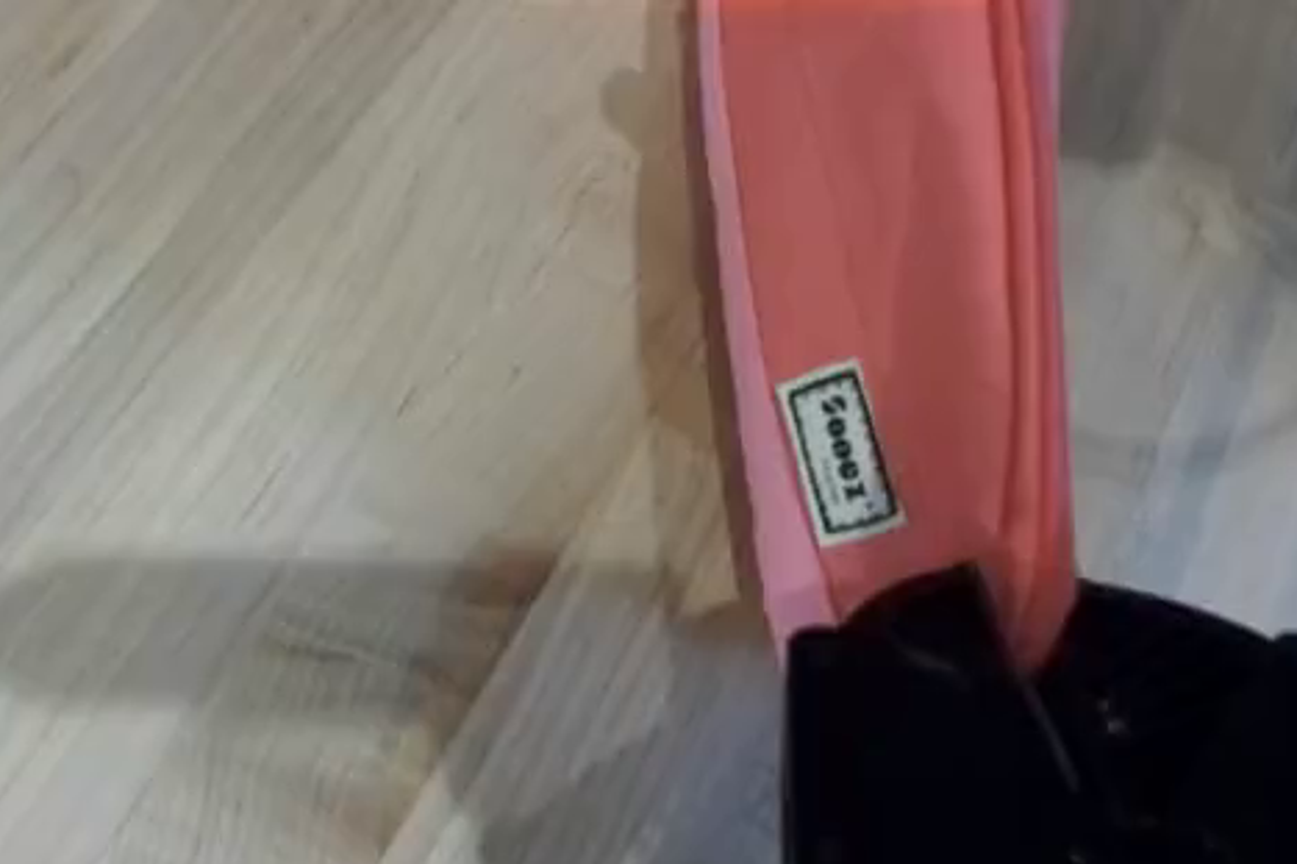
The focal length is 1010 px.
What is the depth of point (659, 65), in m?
0.263
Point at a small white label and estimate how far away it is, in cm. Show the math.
Pixel: (834, 457)
Opposite edges: (816, 370), (862, 538)
Apparent size = √((862 - 816)² + (538 - 370)²) = 174 px
Actual size ≈ 3.4 cm
Distance = focal length · actual size / apparent size = 1010 · 3.4 / 174 = 19.7 cm
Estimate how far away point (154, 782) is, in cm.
19.7
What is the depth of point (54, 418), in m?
0.201
